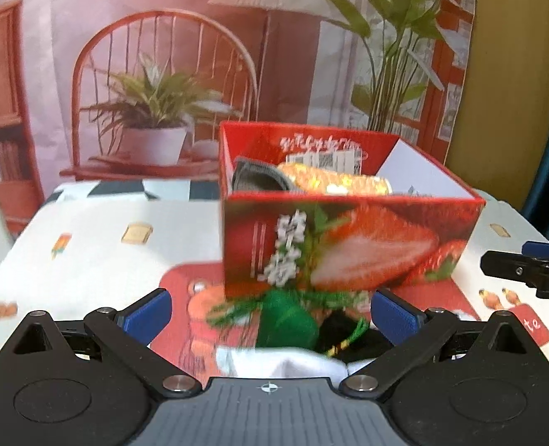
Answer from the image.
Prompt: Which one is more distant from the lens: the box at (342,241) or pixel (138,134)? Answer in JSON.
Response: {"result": "pixel (138,134)"}

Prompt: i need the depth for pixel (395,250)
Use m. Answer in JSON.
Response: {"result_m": 0.315}

